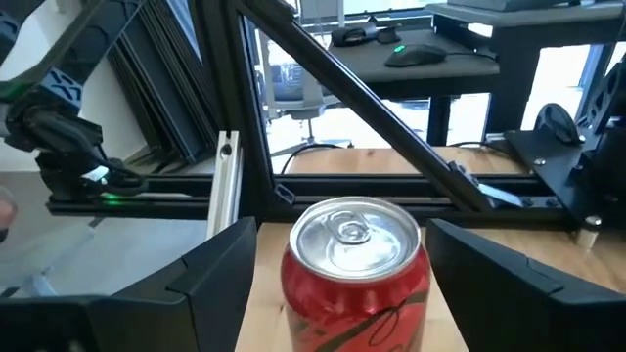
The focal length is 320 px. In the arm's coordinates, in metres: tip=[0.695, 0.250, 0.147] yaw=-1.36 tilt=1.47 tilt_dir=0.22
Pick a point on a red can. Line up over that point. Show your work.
Red can: at (355, 269)
Where the gripper would land: (351, 251)
Offset right in the image: about 0.000 m
Offset up in the image: about -0.008 m
Image right, in the arm's axes = (cos(yaw), sin(yaw)) = (cos(-1.36), sin(-1.36)) = (0.209, -0.978)
Image up, in the arm's axes = (-sin(yaw), cos(yaw)) = (0.978, 0.209)
Move = offset right * image right + offset up * image up = 0.000 * (0.209, -0.978) + (-0.008) * (0.978, 0.209) = (-0.008, -0.002) m
New position = tip + move = (0.695, 0.250) + (-0.008, -0.002) = (0.687, 0.248) m
Distance to move = sqrt((-0.008)^2 + (-0.002)^2) = 0.008 m
Lined up already (within 0.02 m)? 0.008 < 0.02, so yes
